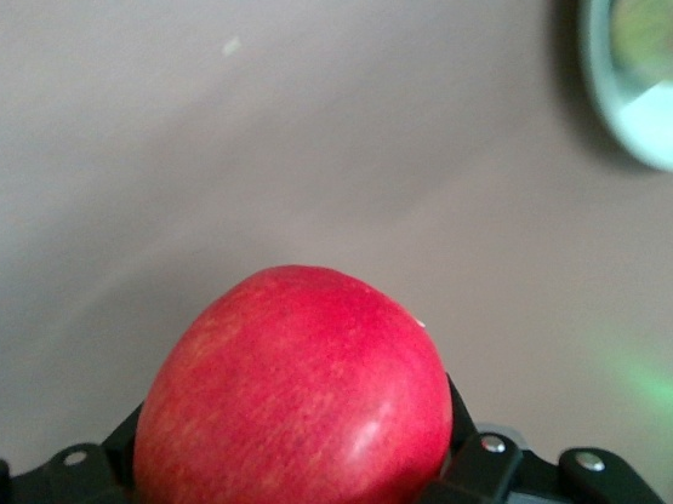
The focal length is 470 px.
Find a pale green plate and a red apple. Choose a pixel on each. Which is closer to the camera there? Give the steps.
Pale green plate: at (666, 122), depth ≈ 30.6 cm
Red apple: at (302, 394), depth ≈ 9.5 cm
Compare the depths: 9.5 < 30.6
Answer: red apple
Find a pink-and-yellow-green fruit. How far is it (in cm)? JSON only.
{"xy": [666, 13], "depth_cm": 24.0}
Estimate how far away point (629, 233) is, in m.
0.349
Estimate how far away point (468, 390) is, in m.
0.350
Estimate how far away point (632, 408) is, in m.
0.430
